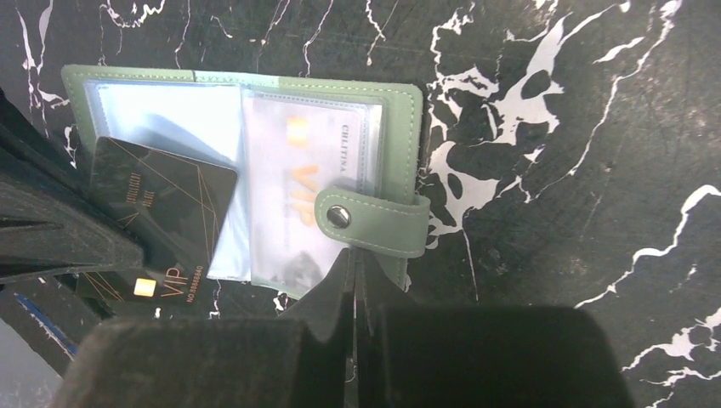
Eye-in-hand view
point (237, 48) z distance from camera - 15.7 cm.
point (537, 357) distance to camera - 3.1 cm.
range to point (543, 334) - 3.3 cm.
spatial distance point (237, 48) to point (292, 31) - 2.8 cm.
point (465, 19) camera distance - 11.9 cm.
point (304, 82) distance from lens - 14.5 cm.
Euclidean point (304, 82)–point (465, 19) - 6.3 cm.
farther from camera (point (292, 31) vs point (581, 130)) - Point (292, 31).
